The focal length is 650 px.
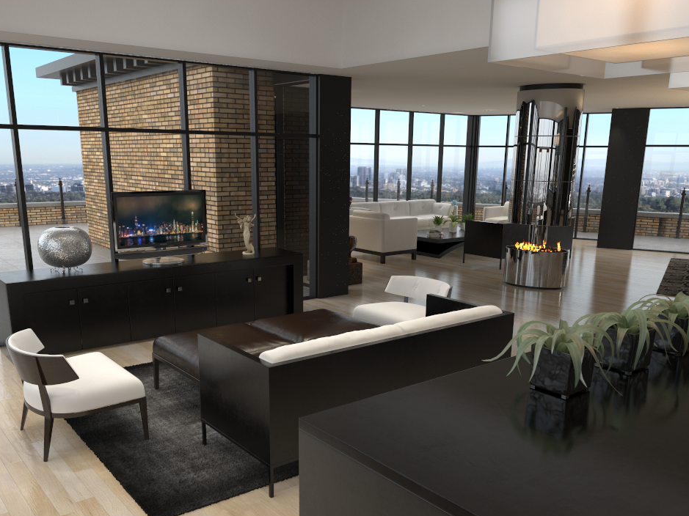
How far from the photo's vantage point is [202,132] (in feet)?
23.4

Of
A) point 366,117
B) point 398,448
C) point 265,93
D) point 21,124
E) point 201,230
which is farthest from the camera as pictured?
point 366,117

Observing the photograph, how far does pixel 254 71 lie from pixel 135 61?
52.7 inches

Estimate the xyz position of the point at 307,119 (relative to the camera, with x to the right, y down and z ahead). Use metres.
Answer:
(-0.45, -1.66, 8.04)

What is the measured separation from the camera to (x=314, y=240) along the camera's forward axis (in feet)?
27.2

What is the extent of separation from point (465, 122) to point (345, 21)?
880 centimetres

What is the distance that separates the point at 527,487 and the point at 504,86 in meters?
8.49

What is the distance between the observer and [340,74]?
26.2 feet

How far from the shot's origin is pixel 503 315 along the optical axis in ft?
14.7

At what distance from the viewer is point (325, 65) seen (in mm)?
7315

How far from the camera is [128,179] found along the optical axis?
6.74m

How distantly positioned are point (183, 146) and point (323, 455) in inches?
229

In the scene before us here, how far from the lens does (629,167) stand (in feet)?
42.9

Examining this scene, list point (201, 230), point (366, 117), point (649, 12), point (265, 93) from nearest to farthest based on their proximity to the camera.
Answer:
1. point (649, 12)
2. point (201, 230)
3. point (265, 93)
4. point (366, 117)

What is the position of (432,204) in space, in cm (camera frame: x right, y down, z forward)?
(197, -119, 1477)

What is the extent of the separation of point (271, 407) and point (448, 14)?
14.3 ft

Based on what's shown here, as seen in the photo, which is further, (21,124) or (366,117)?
(366,117)

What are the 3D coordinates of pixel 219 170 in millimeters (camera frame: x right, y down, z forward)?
(-1406, -973, 7370)

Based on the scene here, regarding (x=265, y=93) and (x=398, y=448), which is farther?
(x=265, y=93)

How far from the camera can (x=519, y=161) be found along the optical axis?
9150 millimetres

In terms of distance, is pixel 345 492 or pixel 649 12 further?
pixel 345 492

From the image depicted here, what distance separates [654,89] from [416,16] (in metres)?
4.62

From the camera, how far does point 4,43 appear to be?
5.86 metres
